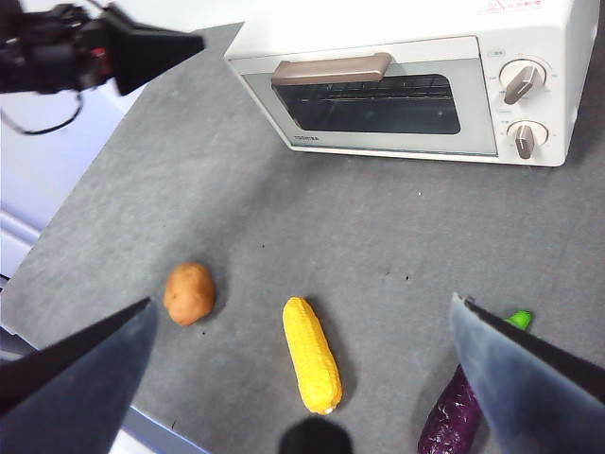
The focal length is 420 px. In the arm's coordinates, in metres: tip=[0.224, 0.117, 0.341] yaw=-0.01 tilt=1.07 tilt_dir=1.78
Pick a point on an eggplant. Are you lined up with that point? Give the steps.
Eggplant: pixel (460, 414)
Spot straight below the gripper: below the image
Offset right in the image: about 0.021 m
Offset up in the image: about 0.034 m
Image right, in the arm's axes = (cos(yaw), sin(yaw)) = (cos(-0.01), sin(-0.01)) = (1.000, -0.010)
Image up, in the arm's axes = (-sin(yaw), cos(yaw)) = (0.010, 1.000)
Move = offset right * image right + offset up * image up = 0.021 * (1.000, -0.010) + 0.034 * (0.010, 1.000) = (0.021, 0.034) m
Goal = tip + move = (0.224, 0.117) + (0.021, 0.034) = (0.245, 0.151) m
Length of the move = sqrt(0.021^2 + 0.034^2) = 0.040 m
Lined up (within 0.02 m)? 0.040 >= 0.02, so no
